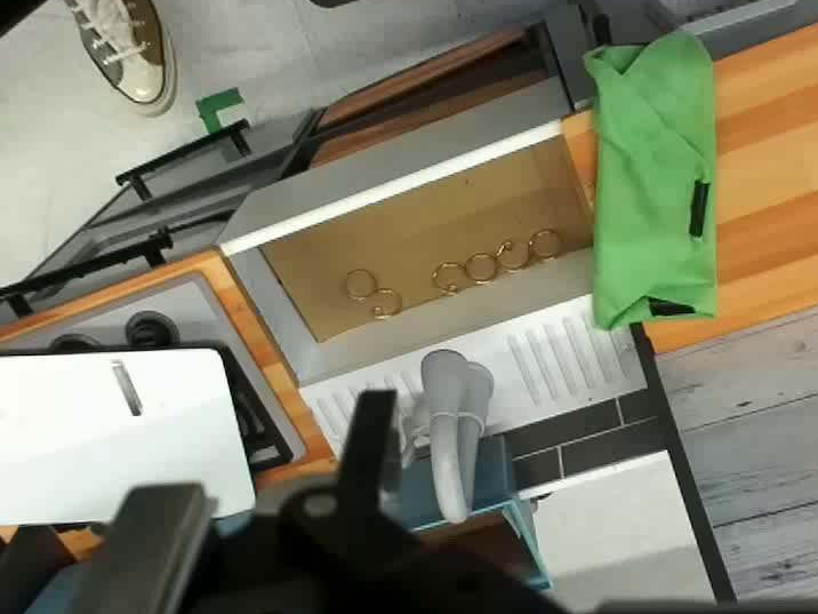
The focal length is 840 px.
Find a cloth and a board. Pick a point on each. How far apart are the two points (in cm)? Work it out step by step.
Cloth: at (655, 175), depth ~ 66.7 cm
Board: at (71, 439), depth ~ 82.1 cm
Offset across the image ~ 58.9 cm
Depth offset = 82.1 - 66.7 = 15.4 cm
Straight-line distance = sqrt(offset across the image**2 + depth offset**2) = sqrt(58.9**2 + 15.4**2) = 60.9 cm
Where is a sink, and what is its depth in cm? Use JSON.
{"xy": [512, 399], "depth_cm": 84.7}
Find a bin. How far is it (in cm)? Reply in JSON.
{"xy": [499, 473], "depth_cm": 70.3}
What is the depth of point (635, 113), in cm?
64.6
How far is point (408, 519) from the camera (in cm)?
73.7
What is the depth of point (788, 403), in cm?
65.0
